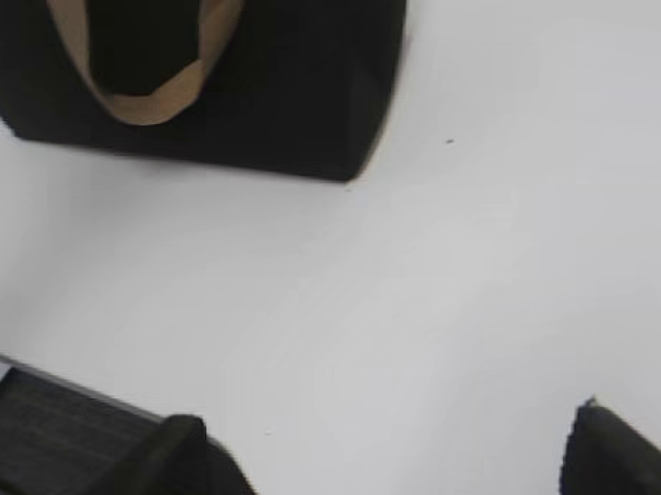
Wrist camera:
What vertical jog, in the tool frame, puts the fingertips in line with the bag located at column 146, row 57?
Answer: up 4.1 centimetres
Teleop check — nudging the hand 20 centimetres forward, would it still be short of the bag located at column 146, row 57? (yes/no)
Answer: yes
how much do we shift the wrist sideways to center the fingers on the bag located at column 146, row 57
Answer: left 13.3 centimetres
